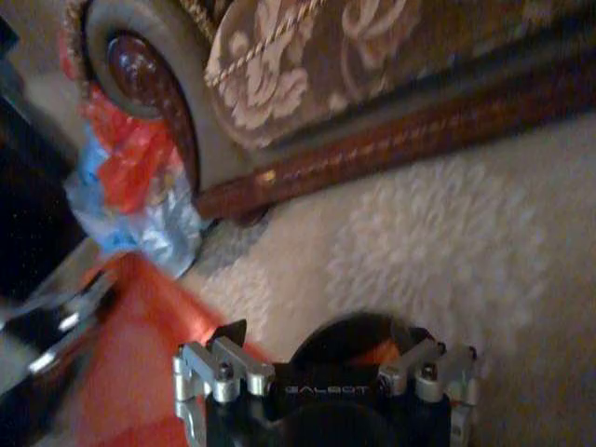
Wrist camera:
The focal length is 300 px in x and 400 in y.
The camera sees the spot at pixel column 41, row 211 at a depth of 171.3 cm.
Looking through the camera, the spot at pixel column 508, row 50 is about 55.3 cm away.
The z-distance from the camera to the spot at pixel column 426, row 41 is 48.8 cm.
